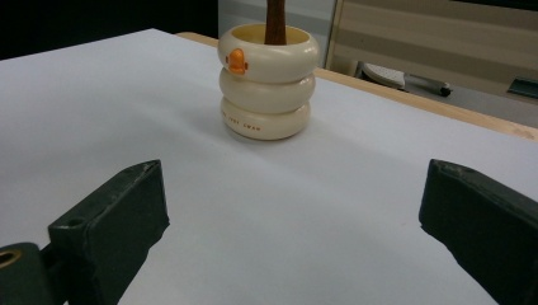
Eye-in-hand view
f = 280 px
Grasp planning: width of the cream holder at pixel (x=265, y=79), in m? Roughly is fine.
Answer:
0.10 meters.
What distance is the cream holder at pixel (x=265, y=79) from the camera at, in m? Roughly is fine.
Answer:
0.25 meters.
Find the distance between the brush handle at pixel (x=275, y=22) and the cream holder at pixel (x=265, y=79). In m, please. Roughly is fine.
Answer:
0.07 meters.
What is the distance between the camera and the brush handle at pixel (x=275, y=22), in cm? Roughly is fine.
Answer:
27 centimeters.
